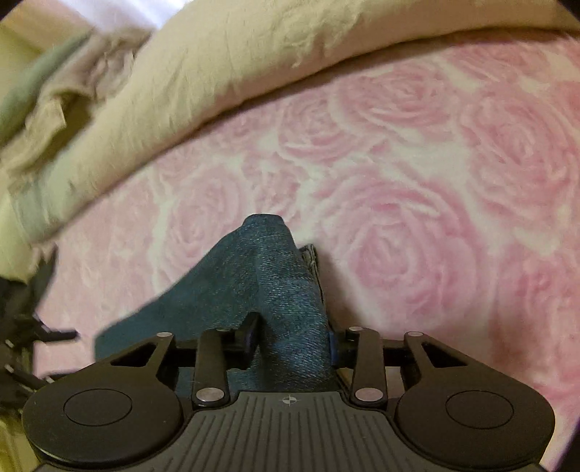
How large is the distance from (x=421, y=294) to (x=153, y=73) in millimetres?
404

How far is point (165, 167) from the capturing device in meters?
0.347

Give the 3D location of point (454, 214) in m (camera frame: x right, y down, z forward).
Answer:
(0.116, -0.025, 0.162)

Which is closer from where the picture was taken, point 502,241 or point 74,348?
point 502,241

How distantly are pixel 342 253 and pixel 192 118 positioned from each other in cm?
24.7

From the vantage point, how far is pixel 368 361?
7.2cm

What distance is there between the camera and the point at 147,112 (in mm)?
308

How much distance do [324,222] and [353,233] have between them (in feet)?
0.091

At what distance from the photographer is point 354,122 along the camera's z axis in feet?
0.742

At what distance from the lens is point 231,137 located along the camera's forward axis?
29.5 cm

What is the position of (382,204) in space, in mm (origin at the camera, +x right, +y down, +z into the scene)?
(72, -35, 195)

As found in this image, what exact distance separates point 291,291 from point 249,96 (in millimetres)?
252

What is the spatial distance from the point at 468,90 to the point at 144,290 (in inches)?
16.43

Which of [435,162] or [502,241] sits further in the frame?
[435,162]

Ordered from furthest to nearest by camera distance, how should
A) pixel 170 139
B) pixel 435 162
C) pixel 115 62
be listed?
pixel 115 62
pixel 170 139
pixel 435 162

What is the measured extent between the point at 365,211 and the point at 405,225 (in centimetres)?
3.4

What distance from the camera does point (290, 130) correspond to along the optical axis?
0.257m

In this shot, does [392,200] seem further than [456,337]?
Yes

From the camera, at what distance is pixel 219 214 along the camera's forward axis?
27.2cm

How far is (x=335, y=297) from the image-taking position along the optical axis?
185 mm

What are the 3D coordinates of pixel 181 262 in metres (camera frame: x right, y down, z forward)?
(-0.114, 0.013, 0.280)

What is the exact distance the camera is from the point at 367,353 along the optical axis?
77 mm

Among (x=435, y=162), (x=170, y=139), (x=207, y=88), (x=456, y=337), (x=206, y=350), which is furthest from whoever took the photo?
(x=170, y=139)
